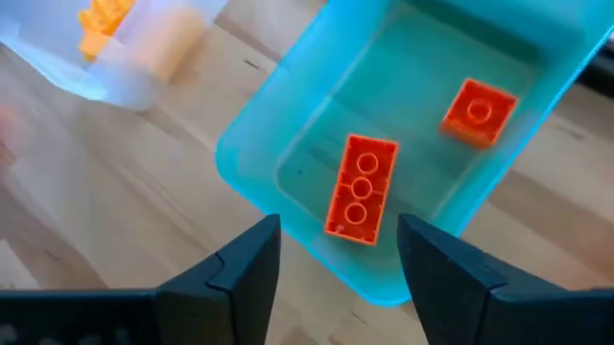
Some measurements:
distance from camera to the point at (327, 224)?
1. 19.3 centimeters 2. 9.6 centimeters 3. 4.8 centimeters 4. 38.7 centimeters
1
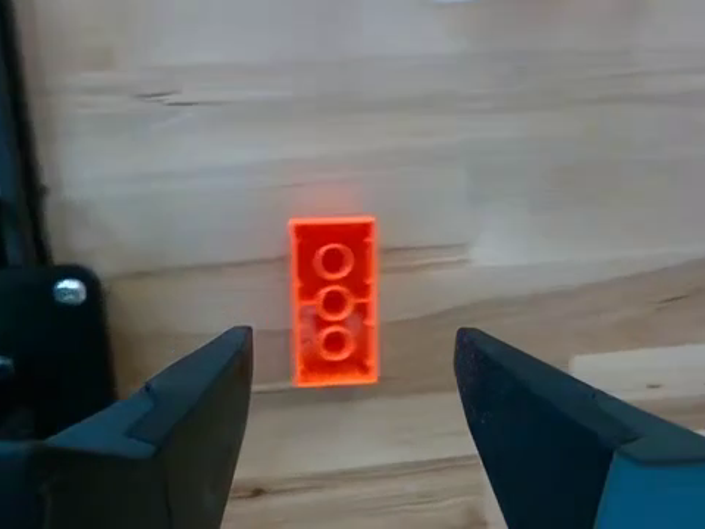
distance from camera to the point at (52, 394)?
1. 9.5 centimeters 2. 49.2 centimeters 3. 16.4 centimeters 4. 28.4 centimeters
3
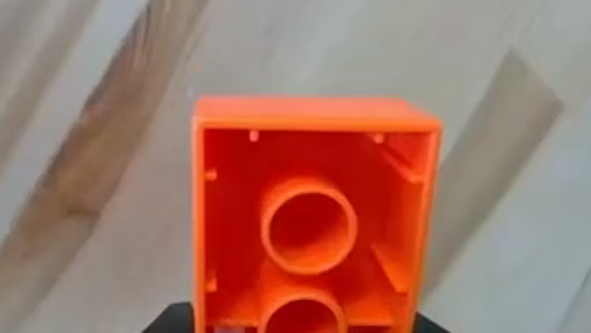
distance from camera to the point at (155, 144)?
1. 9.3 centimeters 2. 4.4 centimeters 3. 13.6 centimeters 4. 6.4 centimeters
3
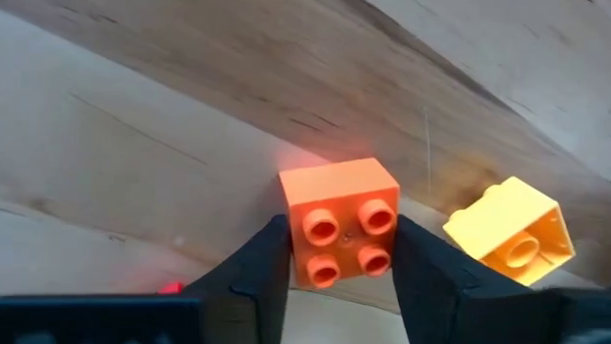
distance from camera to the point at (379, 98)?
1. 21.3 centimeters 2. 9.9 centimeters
2
